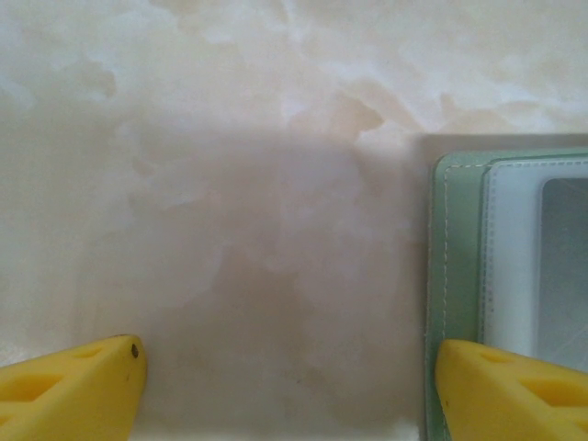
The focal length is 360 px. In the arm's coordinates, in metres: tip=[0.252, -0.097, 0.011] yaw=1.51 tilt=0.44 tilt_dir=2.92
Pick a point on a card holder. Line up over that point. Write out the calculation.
Card holder: pixel (455, 276)
Going straight down, the gripper lands at: (290, 352)
Gap right in the image ≈ 0.043 m
Gap up in the image ≈ 0.021 m
Image right, in the arm's axes = (cos(yaw), sin(yaw)) = (cos(1.51), sin(1.51)) = (0.061, 0.998)
Image up, in the arm's axes = (-sin(yaw), cos(yaw)) = (-0.998, 0.061)
Move = gap right × image right + gap up × image up = 0.043 × (0.061, 0.998) + 0.021 × (-0.998, 0.061) = (-0.018, 0.044) m
New position = tip + move = (0.252, -0.097) + (-0.018, 0.044) = (0.234, -0.053) m
Distance to move = √((-0.018)² + 0.044²) = 0.048 m
Lined up before the move (within 0.02 m)? 0.048 ≥ 0.02, so no
